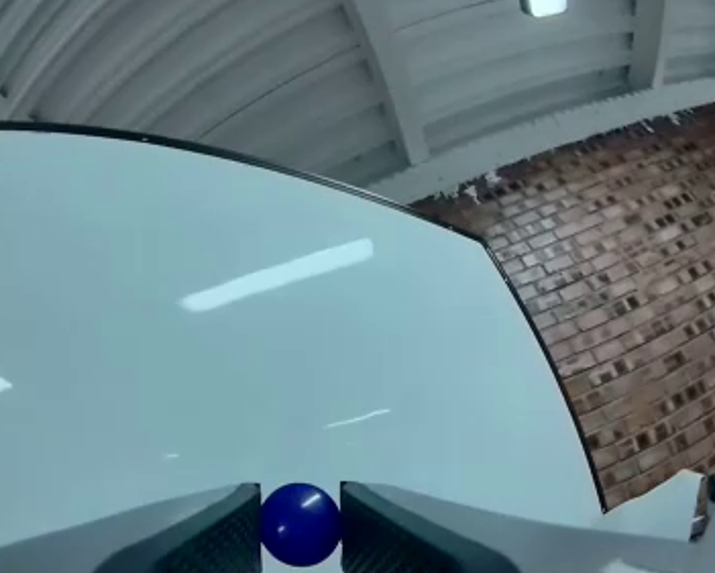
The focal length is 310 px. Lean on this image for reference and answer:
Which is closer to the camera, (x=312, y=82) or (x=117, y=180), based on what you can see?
(x=117, y=180)

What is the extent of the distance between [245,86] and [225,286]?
45.30 inches

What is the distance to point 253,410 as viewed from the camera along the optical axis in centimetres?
18.4

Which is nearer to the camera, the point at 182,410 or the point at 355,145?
the point at 182,410

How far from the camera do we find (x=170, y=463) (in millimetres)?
135

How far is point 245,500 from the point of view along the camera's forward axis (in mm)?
78

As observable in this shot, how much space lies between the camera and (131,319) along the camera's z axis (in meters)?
0.173

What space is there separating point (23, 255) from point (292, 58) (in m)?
1.220

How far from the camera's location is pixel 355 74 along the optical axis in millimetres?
1137

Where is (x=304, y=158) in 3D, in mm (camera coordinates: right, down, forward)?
(-212, -555, 1279)

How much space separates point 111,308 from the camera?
0.555 feet

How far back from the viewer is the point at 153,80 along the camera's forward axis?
886mm

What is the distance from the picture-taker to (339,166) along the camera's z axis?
1.346 meters

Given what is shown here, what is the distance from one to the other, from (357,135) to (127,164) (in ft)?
3.883

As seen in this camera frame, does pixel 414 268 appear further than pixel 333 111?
No

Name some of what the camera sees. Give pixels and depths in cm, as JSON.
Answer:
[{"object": "blue ball", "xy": [298, 529], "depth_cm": 8.6}]

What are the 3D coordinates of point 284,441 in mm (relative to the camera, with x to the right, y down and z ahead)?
(-46, 102, 182)

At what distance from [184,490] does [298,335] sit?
14.3 cm
